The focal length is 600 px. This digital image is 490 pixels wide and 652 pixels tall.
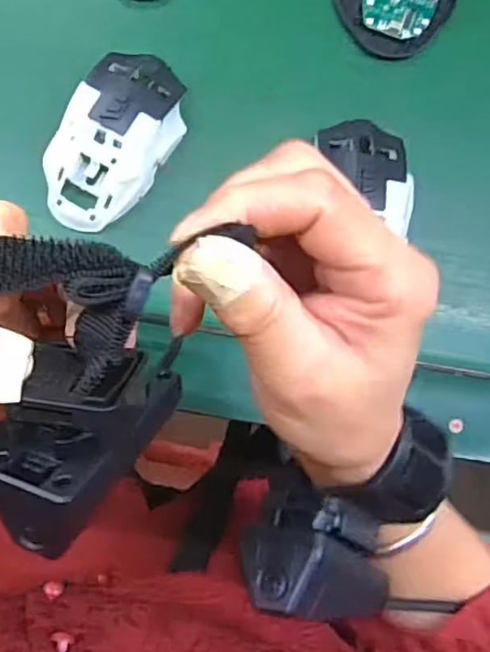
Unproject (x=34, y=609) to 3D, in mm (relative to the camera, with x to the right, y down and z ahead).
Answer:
(-96, 126, 264)

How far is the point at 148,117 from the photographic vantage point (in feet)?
1.149

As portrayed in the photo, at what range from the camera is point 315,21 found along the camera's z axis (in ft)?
1.310

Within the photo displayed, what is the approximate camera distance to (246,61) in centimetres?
38.9

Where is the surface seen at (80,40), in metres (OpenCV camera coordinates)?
(-0.110, -0.188, 0.376)

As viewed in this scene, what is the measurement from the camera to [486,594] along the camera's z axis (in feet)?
0.990

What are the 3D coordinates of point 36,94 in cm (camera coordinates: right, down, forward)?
(-13.8, -15.2, 37.1)

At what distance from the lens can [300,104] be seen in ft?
1.260

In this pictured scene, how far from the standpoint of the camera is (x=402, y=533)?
0.849ft

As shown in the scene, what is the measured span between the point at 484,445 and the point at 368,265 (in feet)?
0.878

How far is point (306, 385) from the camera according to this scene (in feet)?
0.610

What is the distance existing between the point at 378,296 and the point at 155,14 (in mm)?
298

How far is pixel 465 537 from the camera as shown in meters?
0.307

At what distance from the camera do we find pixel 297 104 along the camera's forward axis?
1.262 feet
